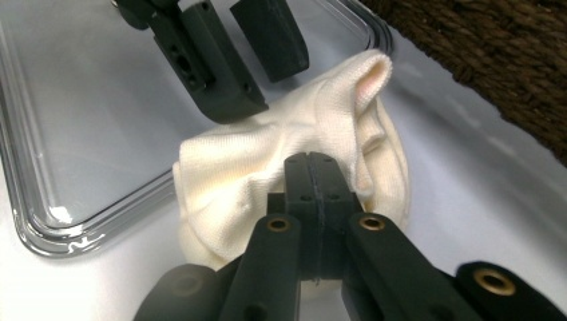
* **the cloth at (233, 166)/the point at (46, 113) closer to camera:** the cloth at (233, 166)
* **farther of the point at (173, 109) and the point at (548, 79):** the point at (173, 109)
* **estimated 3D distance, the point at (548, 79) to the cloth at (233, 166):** 0.12 m
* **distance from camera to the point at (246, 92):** 0.10 m
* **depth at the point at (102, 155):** 0.14 m
